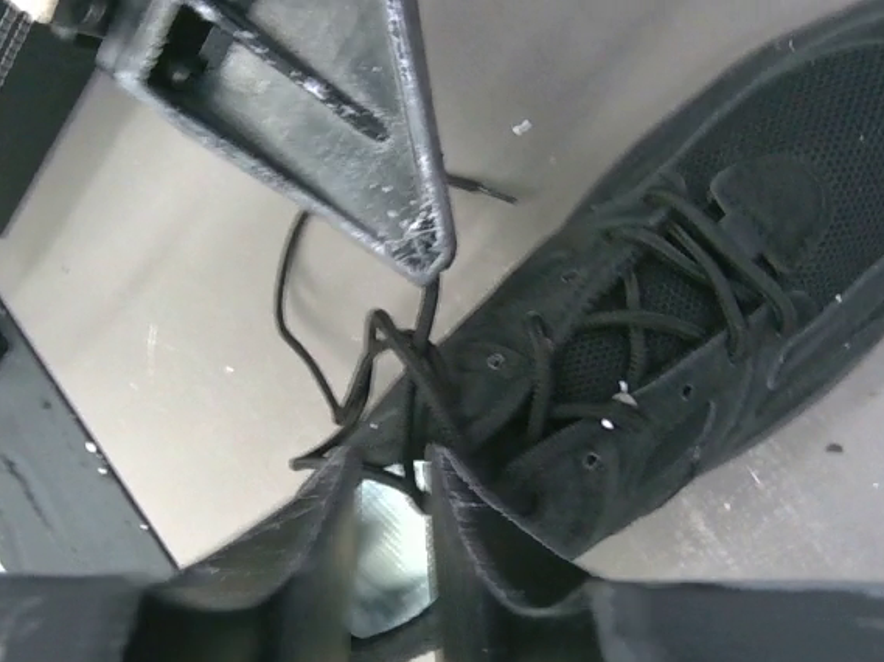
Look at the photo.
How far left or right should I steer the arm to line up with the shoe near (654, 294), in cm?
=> 6.7 centimetres right
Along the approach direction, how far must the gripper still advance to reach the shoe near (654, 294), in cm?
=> ~3.6 centimetres
